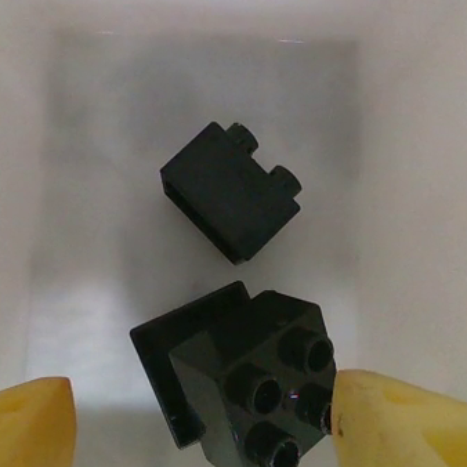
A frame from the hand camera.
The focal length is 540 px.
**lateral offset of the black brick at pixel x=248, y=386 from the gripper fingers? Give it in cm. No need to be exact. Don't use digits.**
Right by one centimetre

